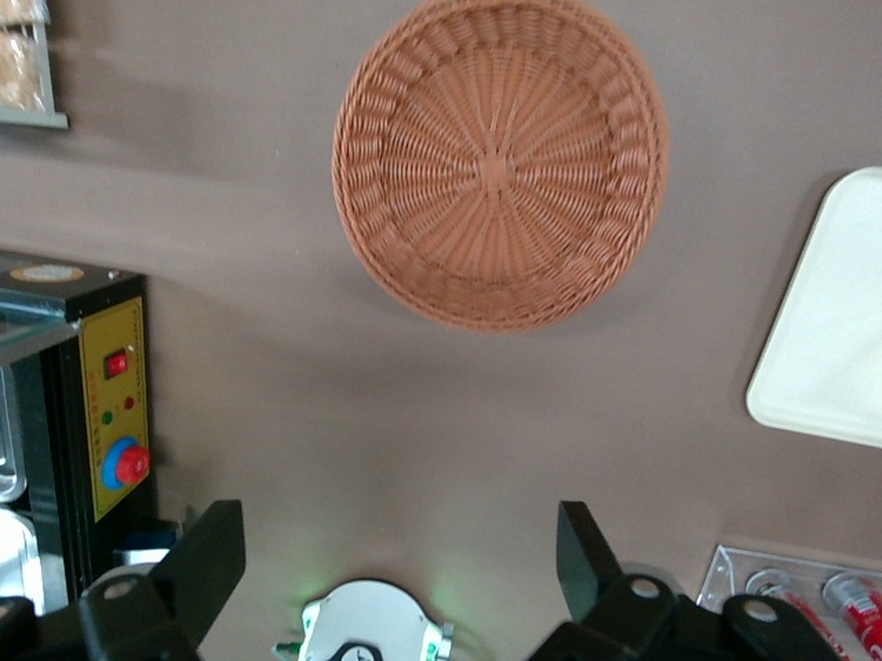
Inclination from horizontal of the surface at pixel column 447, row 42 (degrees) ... 58
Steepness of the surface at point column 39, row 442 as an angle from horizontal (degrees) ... 15
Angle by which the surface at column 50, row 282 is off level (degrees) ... 90
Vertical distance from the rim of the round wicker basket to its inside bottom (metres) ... 0.045
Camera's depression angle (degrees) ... 71
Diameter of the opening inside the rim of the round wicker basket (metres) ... 0.276
